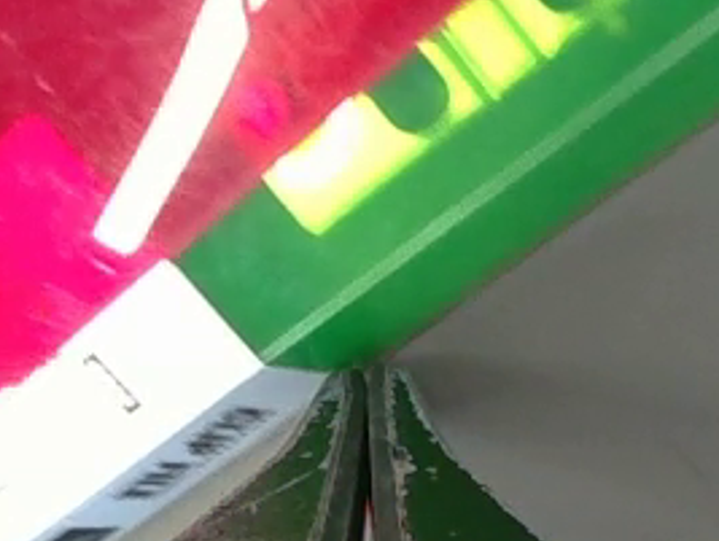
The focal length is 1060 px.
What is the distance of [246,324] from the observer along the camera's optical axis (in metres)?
0.141

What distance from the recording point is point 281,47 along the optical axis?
0.411ft

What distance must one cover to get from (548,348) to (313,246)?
1.33 inches

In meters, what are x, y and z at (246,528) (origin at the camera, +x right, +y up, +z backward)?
(-0.009, -0.022, -0.089)

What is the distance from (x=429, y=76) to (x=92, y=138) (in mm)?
44

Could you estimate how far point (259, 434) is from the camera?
15.6cm

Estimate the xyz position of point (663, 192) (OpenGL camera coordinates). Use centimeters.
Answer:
(3.8, 1.0, -12.9)

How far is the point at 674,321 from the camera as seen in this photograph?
0.132m

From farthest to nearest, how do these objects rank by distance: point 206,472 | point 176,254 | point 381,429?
point 206,472 → point 176,254 → point 381,429

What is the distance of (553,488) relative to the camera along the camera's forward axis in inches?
5.68

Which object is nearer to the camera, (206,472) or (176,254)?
(176,254)

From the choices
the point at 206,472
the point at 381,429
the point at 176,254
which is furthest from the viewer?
the point at 206,472

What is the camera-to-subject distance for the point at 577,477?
142 mm

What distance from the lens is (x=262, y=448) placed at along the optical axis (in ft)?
0.518

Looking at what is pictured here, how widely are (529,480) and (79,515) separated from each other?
69 millimetres

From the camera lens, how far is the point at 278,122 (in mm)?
129

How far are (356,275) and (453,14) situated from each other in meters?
0.036

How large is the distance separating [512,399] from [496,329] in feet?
0.033

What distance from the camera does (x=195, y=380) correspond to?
0.147 m

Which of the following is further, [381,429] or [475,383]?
[475,383]

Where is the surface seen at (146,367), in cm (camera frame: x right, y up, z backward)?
(-2.9, -1.3, -14.7)

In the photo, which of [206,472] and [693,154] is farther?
[206,472]

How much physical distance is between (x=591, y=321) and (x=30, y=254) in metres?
0.075
